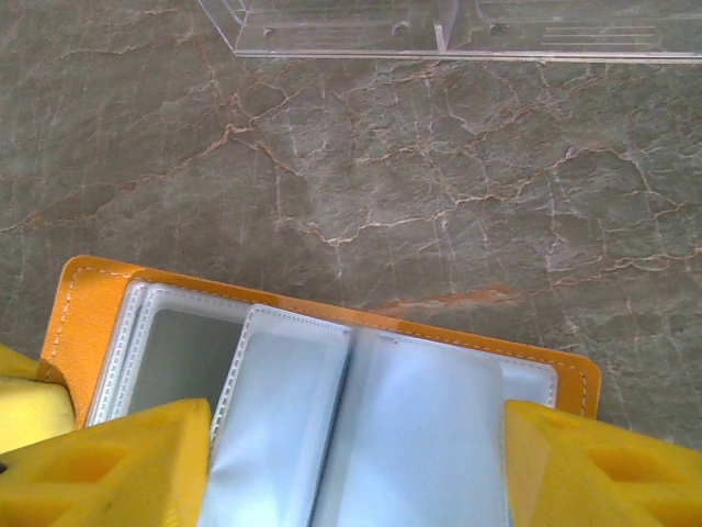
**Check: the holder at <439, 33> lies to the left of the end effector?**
No.

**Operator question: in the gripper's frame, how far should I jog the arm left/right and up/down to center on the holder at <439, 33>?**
Right: 1.2in, up: 3.1in.

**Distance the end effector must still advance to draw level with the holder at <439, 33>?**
About 4.3in.

